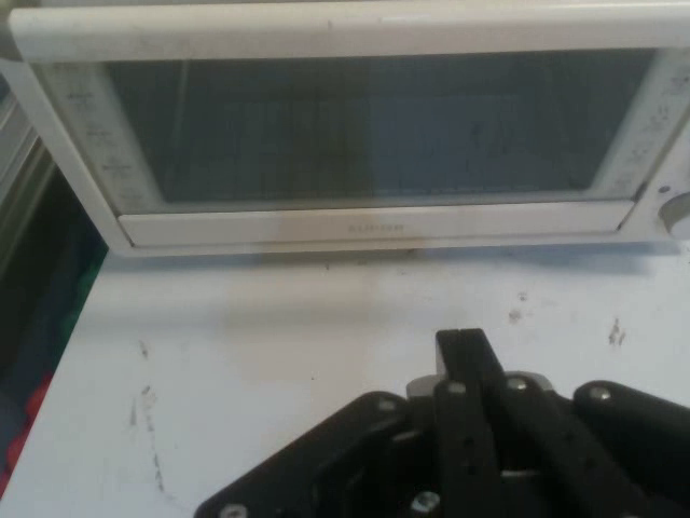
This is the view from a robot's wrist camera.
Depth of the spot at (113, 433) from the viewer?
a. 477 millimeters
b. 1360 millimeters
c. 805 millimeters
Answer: a. 477 millimeters
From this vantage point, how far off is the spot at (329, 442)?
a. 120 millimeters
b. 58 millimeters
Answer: a. 120 millimeters
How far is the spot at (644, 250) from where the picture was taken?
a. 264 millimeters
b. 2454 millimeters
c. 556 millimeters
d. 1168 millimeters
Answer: c. 556 millimeters
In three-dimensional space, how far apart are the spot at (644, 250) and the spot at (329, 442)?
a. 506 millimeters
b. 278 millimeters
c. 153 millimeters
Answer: a. 506 millimeters
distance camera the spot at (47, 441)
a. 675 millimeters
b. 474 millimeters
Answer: b. 474 millimeters
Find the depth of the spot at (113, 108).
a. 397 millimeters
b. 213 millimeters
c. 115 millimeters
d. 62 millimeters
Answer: a. 397 millimeters
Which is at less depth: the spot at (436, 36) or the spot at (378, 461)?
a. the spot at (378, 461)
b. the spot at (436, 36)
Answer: a. the spot at (378, 461)
